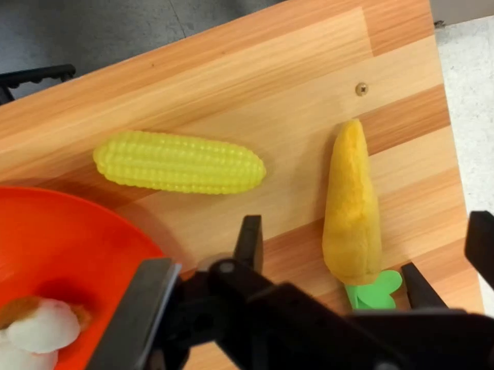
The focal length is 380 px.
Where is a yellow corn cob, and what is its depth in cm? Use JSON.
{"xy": [145, 160], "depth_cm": 19.8}
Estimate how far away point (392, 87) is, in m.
0.238
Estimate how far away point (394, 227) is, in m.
0.271
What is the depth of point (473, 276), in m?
0.295
